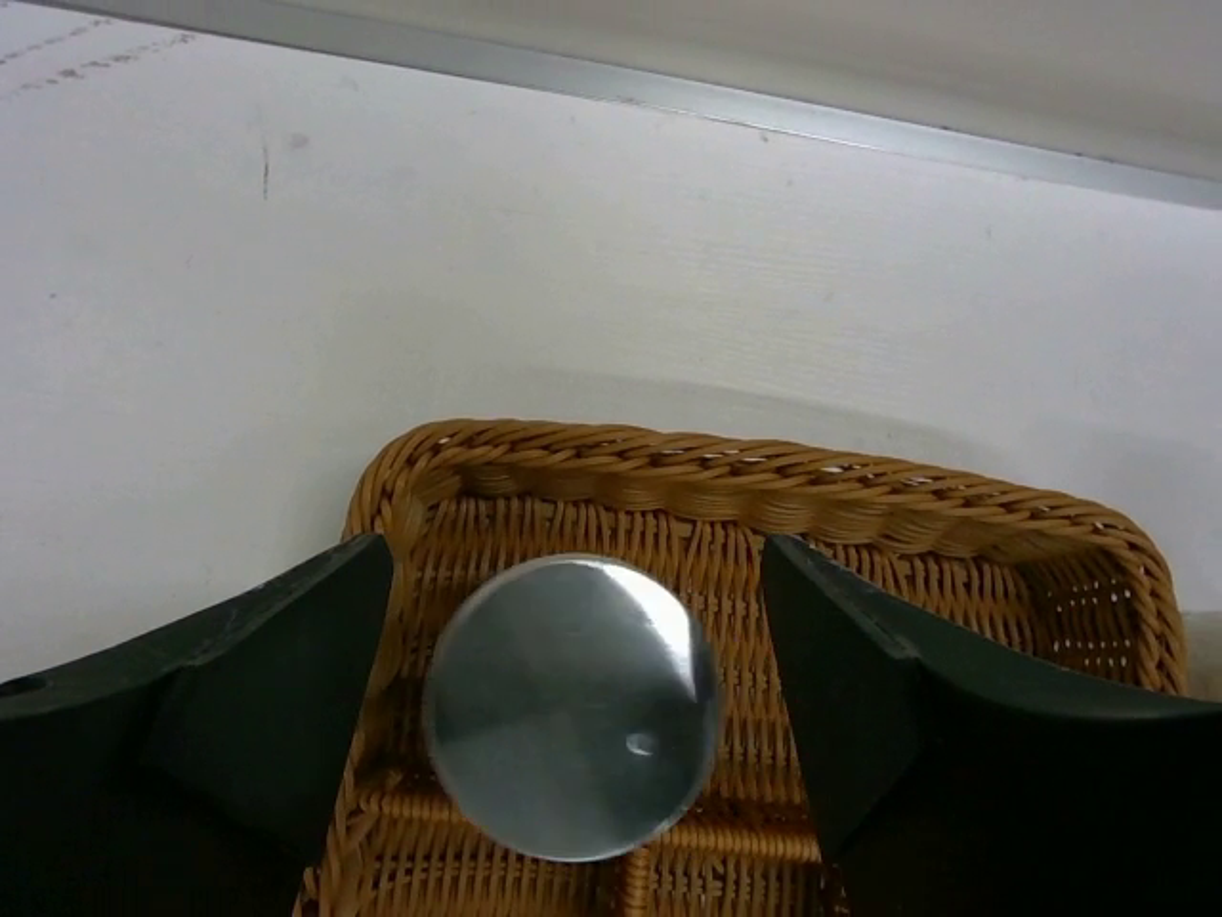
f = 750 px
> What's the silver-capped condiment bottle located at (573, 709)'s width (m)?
0.058 m
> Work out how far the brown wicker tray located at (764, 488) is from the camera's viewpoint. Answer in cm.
26.1 cm
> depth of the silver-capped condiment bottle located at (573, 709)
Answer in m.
0.143 m
